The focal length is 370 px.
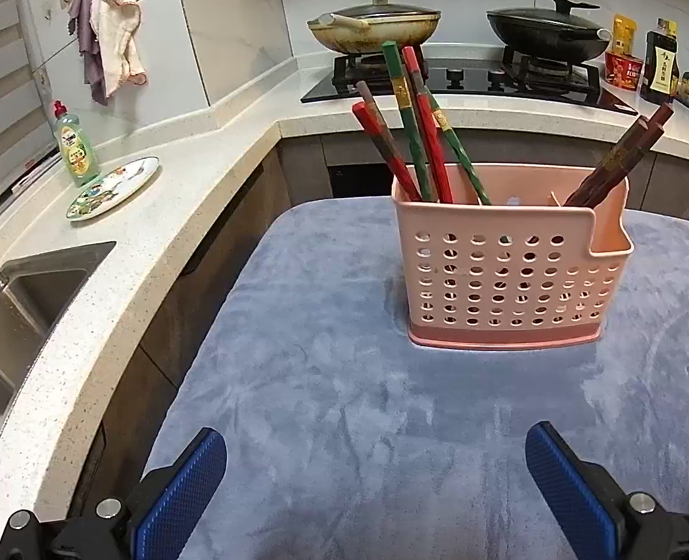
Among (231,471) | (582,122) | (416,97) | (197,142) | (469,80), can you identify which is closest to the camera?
(416,97)

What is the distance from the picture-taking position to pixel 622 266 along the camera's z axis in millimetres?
228

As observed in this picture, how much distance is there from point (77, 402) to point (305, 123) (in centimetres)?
60.6

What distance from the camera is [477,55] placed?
3.154 feet

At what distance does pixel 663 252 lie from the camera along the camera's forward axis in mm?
346

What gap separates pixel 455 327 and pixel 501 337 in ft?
0.14

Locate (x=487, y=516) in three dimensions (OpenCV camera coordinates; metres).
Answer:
(0.096, 0.160, 0.202)

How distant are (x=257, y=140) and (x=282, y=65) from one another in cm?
56.2

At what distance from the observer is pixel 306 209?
0.53 metres

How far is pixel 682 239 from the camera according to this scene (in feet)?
1.17

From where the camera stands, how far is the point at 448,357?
0.31m

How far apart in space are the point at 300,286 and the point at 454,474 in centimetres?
25.4

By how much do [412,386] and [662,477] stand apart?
0.23 meters

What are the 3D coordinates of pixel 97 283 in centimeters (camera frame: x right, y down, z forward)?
(-29.7, -0.3, 37.6)

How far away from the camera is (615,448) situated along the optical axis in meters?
0.21

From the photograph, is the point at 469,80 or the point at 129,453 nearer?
the point at 129,453

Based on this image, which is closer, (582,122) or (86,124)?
(582,122)

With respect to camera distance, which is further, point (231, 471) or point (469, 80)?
point (469, 80)

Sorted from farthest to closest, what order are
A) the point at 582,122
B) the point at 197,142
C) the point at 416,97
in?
the point at 197,142 → the point at 582,122 → the point at 416,97

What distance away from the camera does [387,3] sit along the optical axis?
698 mm

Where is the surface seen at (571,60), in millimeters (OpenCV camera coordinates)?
(519, -542, 652)

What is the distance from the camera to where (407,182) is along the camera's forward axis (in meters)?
0.22

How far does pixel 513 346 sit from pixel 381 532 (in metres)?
0.19
